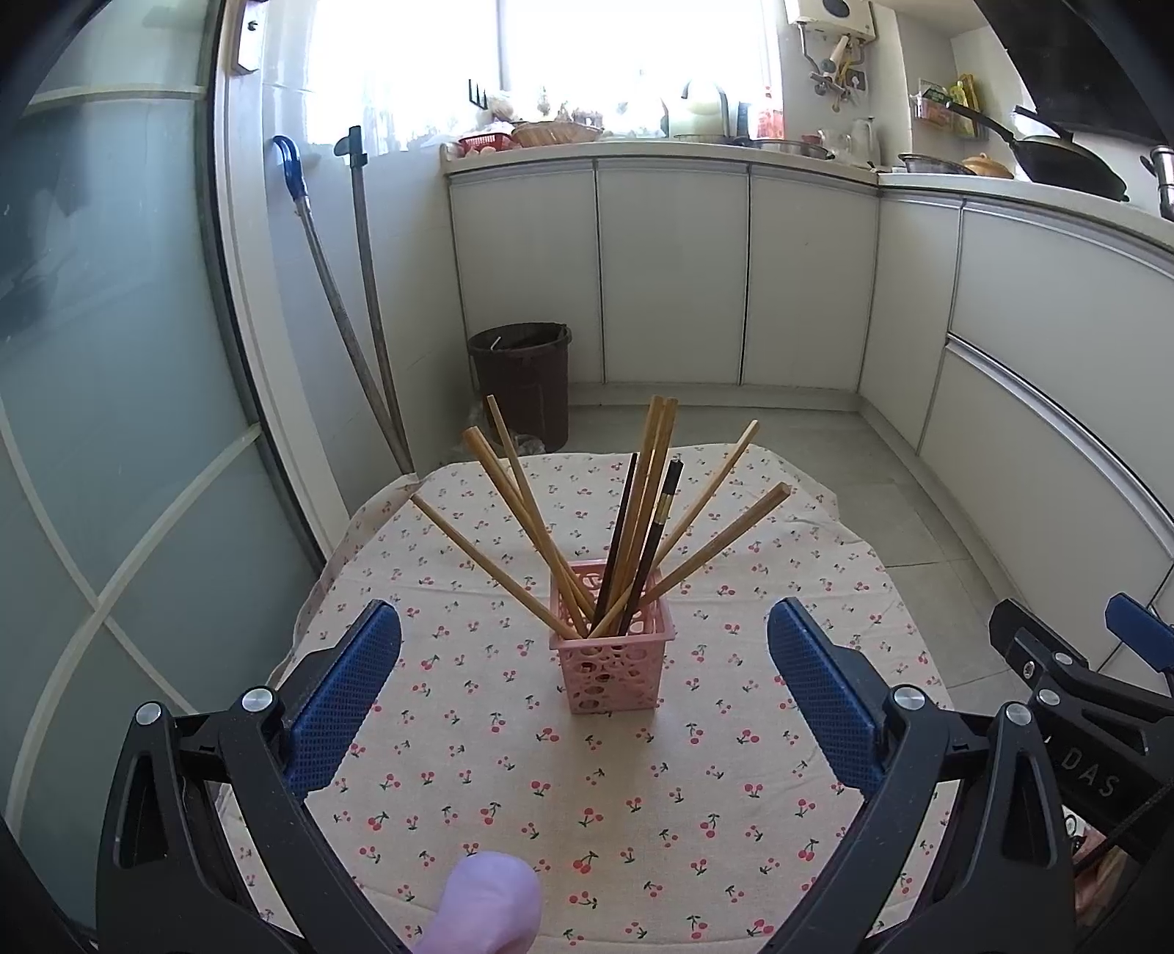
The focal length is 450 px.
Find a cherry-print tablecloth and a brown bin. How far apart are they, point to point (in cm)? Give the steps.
Cherry-print tablecloth: pixel (661, 800), depth ≈ 25.3 cm
Brown bin: pixel (525, 382), depth ≈ 102.3 cm
Gap in the image plane ≈ 48.5 cm
Depth gap = 102.3 - 25.3 = 77.0 cm
Total distance = sqrt(gap in the image plane^2 + depth gap^2) = sqrt(48.5^2 + 77.0^2) = 91.0 cm
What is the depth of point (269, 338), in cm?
36.5
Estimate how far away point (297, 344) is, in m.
0.527
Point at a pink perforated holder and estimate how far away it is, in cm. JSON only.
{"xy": [611, 665], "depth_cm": 27.6}
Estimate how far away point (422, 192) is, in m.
0.881
